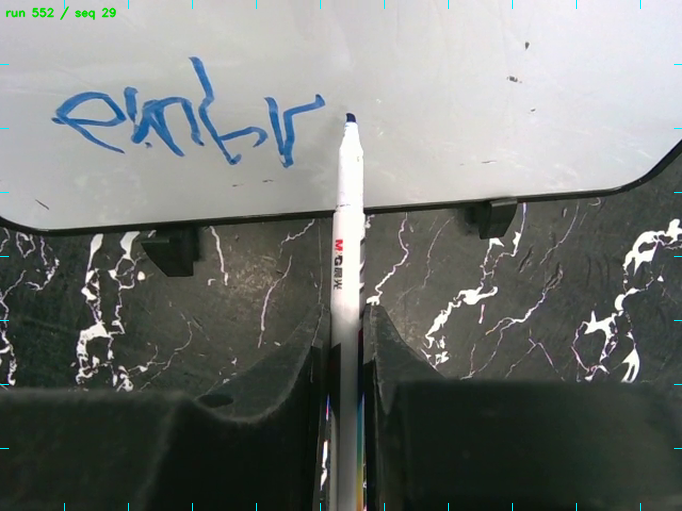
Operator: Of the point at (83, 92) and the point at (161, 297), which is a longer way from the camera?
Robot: It would be the point at (161, 297).
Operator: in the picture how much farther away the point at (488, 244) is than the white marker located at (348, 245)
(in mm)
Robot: Approximately 115 millimeters.
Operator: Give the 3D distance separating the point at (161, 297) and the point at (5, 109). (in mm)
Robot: 122 millimeters or so.
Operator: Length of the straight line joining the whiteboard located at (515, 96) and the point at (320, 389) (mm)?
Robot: About 116 millimeters apart.
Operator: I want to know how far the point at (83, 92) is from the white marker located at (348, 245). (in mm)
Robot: They're about 91 millimeters apart.
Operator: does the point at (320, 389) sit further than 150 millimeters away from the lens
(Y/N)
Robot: N
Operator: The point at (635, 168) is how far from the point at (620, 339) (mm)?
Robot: They're about 121 millimeters apart.
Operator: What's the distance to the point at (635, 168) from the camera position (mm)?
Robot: 199 millimeters, roughly.
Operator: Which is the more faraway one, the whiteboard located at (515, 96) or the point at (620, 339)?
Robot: Probably the point at (620, 339).
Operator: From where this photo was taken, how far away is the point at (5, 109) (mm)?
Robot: I'd say 148 millimeters.
